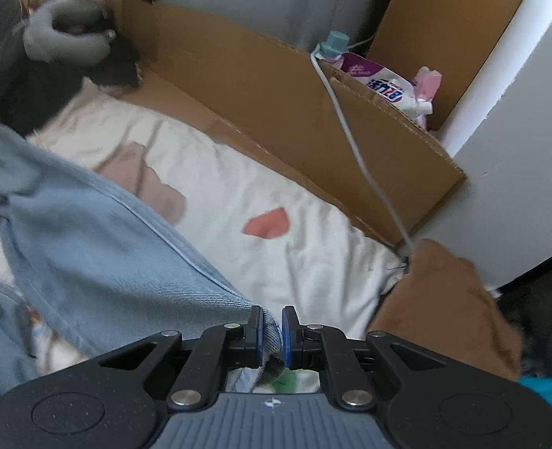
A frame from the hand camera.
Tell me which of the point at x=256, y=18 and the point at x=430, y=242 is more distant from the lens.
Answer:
point at x=256, y=18
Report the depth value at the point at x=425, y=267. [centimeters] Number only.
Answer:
33.4
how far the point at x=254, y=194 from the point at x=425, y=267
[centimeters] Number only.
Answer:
29.5
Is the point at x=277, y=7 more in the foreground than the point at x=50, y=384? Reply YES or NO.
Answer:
NO
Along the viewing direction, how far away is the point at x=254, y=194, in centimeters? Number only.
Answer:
49.2
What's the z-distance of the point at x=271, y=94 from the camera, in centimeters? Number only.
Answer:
47.7
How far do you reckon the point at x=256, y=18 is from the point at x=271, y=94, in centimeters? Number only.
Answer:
16.5
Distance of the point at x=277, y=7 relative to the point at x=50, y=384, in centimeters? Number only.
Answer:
56.5
